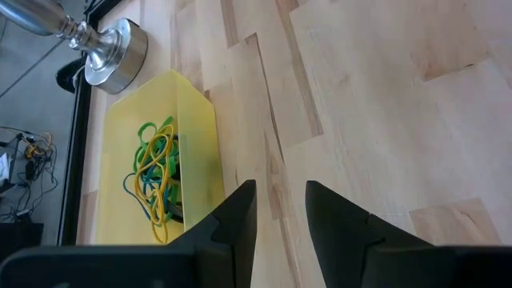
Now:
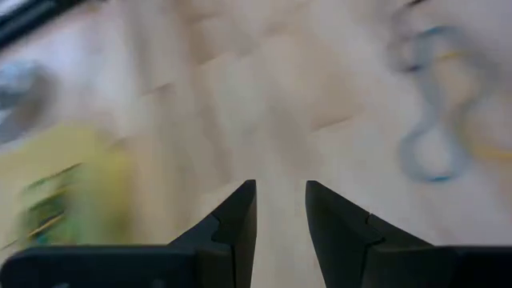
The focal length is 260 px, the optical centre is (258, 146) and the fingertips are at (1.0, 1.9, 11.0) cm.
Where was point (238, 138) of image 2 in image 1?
[330, 90]
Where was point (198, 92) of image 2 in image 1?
[286, 41]
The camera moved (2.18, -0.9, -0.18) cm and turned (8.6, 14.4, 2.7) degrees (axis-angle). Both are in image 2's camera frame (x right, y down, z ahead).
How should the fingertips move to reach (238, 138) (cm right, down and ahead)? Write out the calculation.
Match in image 1: (330, 90)
Lens distortion: small
With the camera's turn undone = (330, 90) rotated by (-8.6, -14.4, -2.7) degrees = (260, 130)
Disparity in x = 260 - 238 = 22 px
Pixels from centre = 260 - 258 = 2 px
Depth = (focal length * move right - pixels from centre * move ahead) / disparity = (260 * 2.18 - 2 * (-0.18)) / 22 = (566.8 - (-0.36)) / 22 = 567.16 / 22 = 25.8 cm
Right of the camera = (x - centre x) * depth / focal length = (238 - 258) * 25.8 / 260 = -2.0 cm
Down from the camera = (y - centre y) * depth / focal length = (138 - 146) * 25.8 / 260 = -0.8 cm
From the fingertips = (right, down, depth) - fingertips = (-2.0, -0.8, 25.8) - (1.0, 1.9, 11.0) = (-3.0, -2.7, 14.8) cm
Between the fingers? no
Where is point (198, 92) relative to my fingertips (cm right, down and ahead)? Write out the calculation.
Match in image 1: (286, 41)
Lens distortion: small
With the camera's turn undone = (286, 41) rotated by (-8.6, -14.4, -2.7) degrees = (217, 84)
Disparity in x = 217 - 198 = 19 px
Pixels from centre = 217 - 258 = -41 px
Depth = (focal length * move right - pixels from centre * move ahead) / disparity = (260 * 2.18 - (-41) * (-0.18)) / 19 = (566.8 - 7.38) / 19 = 559.42 / 19 = 29.4 cm
Right of the camera = (x - centre x) * depth / focal length = (198 - 258) * 29.4 / 260 = -6.8 cm
Down from the camera = (y - centre y) * depth / focal length = (92 - 146) * 29.4 / 260 = -6.1 cm
From the fingertips = (right, down, depth) - fingertips = (-6.8, -6.1, 29.4) - (1.0, 1.9, 11.0) = (-7.8, -8.0, 18.4) cm
Between the fingers? no
